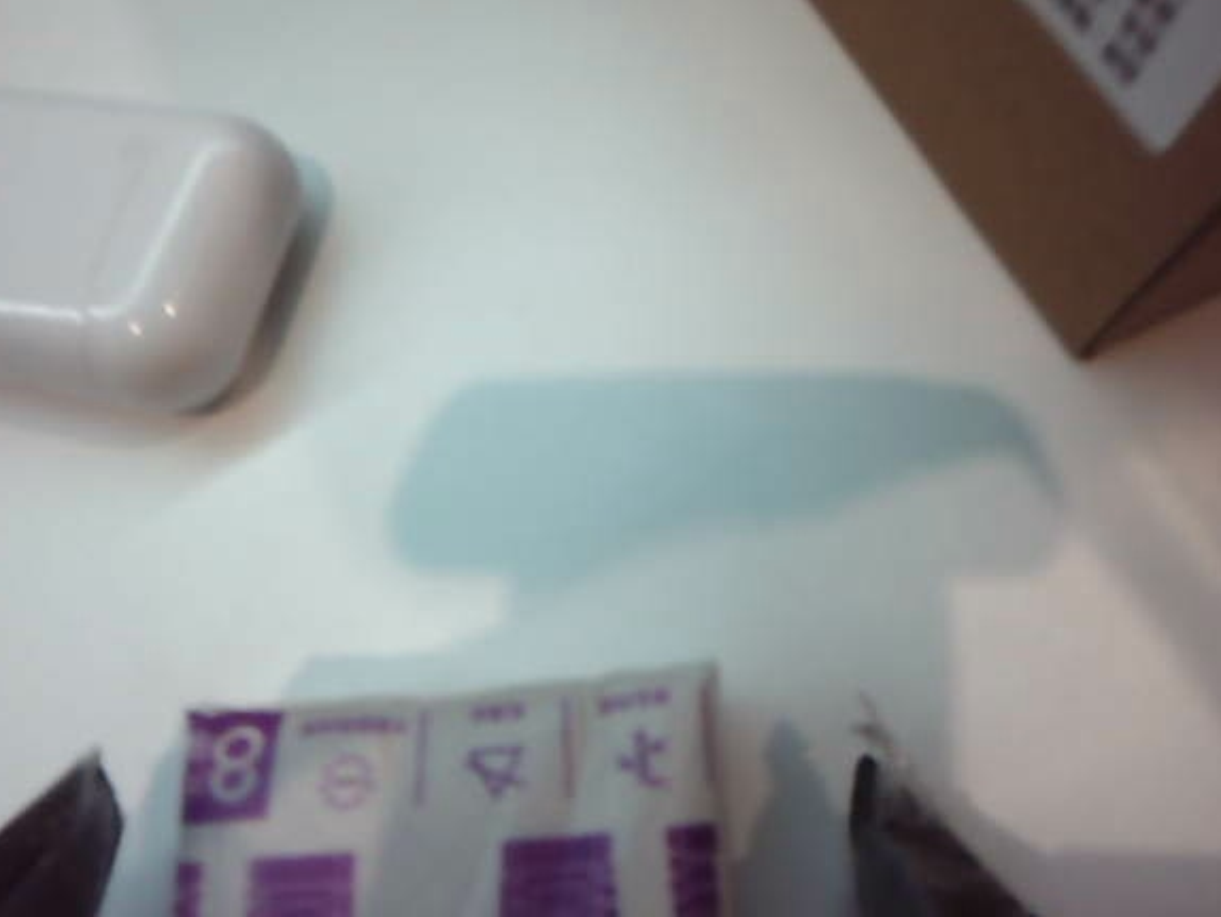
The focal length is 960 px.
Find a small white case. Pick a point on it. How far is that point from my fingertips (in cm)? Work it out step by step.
Where the fingertips would meet: at (476, 796), depth ≈ 9.5 cm
Small white case: at (81, 249), depth ≈ 12.1 cm
Forward = object depth − fingertip depth = 12.1 − 9.5 = 2.6 cm
Right of the fingertips ≈ -5.2 cm
Down from the fingertips ≈ -5.8 cm
Straight-line distance = √(forward² + right² + down²) = √(2.6² + (-5.2)² + (-5.8)²) = 8.2 cm
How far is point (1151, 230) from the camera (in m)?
0.100
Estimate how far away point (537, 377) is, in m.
0.132
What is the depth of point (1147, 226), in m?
0.101
